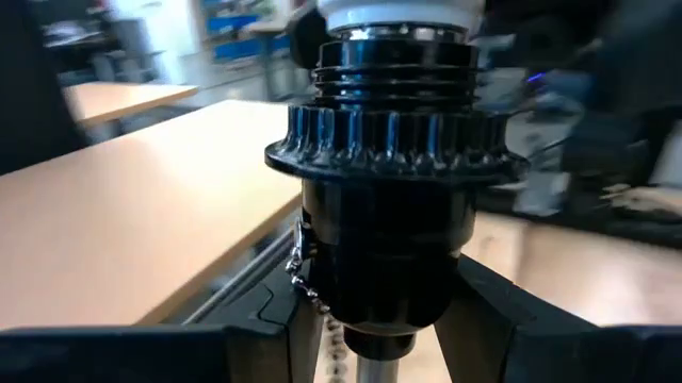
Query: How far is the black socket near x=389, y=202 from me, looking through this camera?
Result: 6.6 centimeters
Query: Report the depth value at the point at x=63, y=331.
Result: 3.5 centimeters
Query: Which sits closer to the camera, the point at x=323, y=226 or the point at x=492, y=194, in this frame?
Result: the point at x=323, y=226
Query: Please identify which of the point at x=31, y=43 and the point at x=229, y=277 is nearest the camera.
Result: the point at x=229, y=277
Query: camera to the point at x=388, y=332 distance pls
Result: 7.9 centimeters
